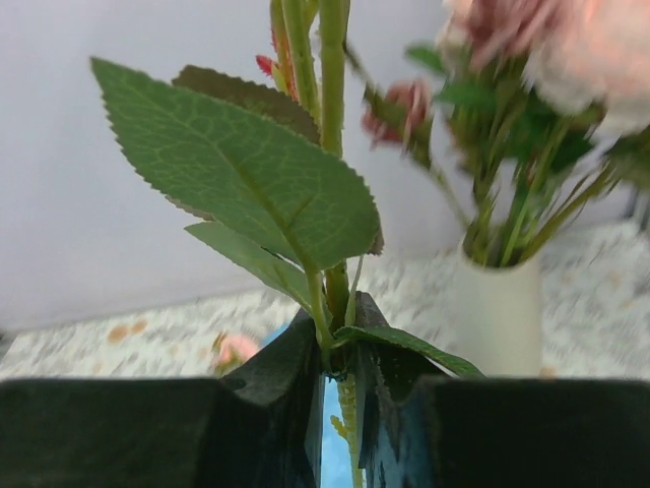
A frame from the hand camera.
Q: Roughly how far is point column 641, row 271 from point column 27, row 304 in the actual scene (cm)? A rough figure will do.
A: Looks like 102 centimeters.
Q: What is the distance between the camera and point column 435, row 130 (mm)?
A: It's about 574 millimeters away.
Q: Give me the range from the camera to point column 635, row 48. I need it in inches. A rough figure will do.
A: Roughly 8 inches.
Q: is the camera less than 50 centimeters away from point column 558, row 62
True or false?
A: true
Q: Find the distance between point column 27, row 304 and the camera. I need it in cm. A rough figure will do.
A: Around 83 centimeters.
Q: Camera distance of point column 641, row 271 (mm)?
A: Estimated at 577 millimeters.
